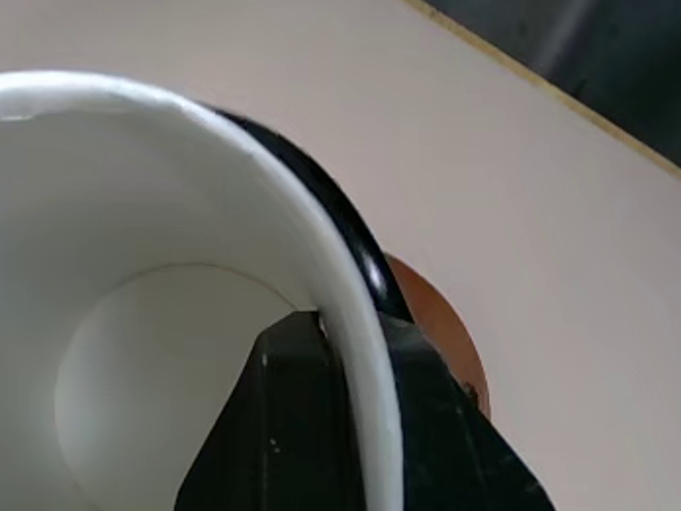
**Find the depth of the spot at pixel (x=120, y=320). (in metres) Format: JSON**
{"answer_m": 0.128}

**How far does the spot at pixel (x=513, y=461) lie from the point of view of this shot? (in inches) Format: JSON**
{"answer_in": 2.6}

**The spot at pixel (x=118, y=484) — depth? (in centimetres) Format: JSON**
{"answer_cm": 12.4}

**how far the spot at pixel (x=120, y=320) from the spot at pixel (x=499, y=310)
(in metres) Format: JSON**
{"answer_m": 0.128}

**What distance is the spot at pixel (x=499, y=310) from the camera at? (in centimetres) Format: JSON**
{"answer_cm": 22.6}

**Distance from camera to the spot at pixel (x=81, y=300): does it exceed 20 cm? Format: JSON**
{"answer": false}

